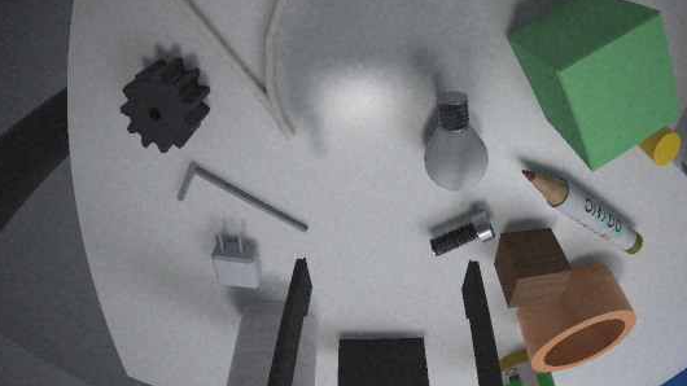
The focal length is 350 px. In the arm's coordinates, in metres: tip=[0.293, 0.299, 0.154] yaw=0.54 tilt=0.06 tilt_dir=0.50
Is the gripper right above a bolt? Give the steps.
Bolt: at (464, 235)
Spot straight below the gripper: (380, 175)
Error right in the picture ≈ 0.048 m
Error up in the picture ≈ -0.033 m
Picture right, in the arm's axes = (cos(yaw), sin(yaw)) = (cos(0.54), sin(0.54)) = (0.858, 0.514)
Picture up, in the arm's axes = (-sin(yaw), cos(yaw)) = (-0.514, 0.858)
Move = error right * picture right + error up * picture up = 0.048 * (0.858, 0.514) + (-0.033) * (-0.514, 0.858) = (0.058, -0.004) m
Goal = tip + move = (0.293, 0.299) + (0.058, -0.004) = (0.351, 0.295) m
Length of the move = sqrt(0.058^2 + (-0.004)^2) = 0.058 m
Lined up (within 0.02 m)? 0.058 >= 0.02, so no
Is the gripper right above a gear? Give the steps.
Gear: at (167, 101)
Spot straight below the gripper: (380, 175)
Error right in the picture ≈ -0.093 m
Error up in the picture ≈ 0.058 m
Picture right, in the arm's axes = (cos(yaw), sin(yaw)) = (cos(0.54), sin(0.54)) = (0.858, 0.514)
Picture up, in the arm's axes = (-sin(yaw), cos(yaw)) = (-0.514, 0.858)
Move = error right * picture right + error up * picture up = -0.093 * (0.858, 0.514) + 0.058 * (-0.514, 0.858) = (-0.110, 0.002) m
Goal = tip + move = (0.293, 0.299) + (-0.110, 0.002) = (0.183, 0.301) m
Length of the move = sqrt((-0.110)^2 + 0.002^2) = 0.110 m
Lined up (within 0.02 m)? 0.110 >= 0.02, so no
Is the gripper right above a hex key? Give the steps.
Hex key: at (237, 193)
Spot straight below the gripper: (380, 175)
Error right in the picture ≈ -0.079 m
Error up in the picture ≈ -0.006 m
Picture right, in the arm's axes = (cos(yaw), sin(yaw)) = (cos(0.54), sin(0.54)) = (0.858, 0.514)
Picture up, in the arm's axes = (-sin(yaw), cos(yaw)) = (-0.514, 0.858)
Move = error right * picture right + error up * picture up = -0.079 * (0.858, 0.514) + (-0.006) * (-0.514, 0.858) = (-0.065, -0.046) m
Goal = tip + move = (0.293, 0.299) + (-0.065, -0.046) = (0.228, 0.253) m
Length of the move = sqrt((-0.065)^2 + (-0.046)^2) = 0.080 m
Lined up (within 0.02 m)? 0.080 >= 0.02, so no
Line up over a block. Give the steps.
Block: at (530, 267)
Spot straight below the gripper: (380, 175)
Error right in the picture ≈ 0.088 m
Error up in the picture ≈ -0.046 m
Picture right, in the arm's axes = (cos(yaw), sin(yaw)) = (cos(0.54), sin(0.54)) = (0.858, 0.514)
Picture up, in the arm's axes = (-sin(yaw), cos(yaw)) = (-0.514, 0.858)
Move = error right * picture right + error up * picture up = 0.088 * (0.858, 0.514) + (-0.046) * (-0.514, 0.858) = (0.099, 0.006) m
Goal = tip + move = (0.293, 0.299) + (0.099, 0.006) = (0.392, 0.305) m
Length of the move = sqrt(0.099^2 + 0.006^2) = 0.099 m
Lined up before the move (within 0.02 m)? 0.099 >= 0.02, so no
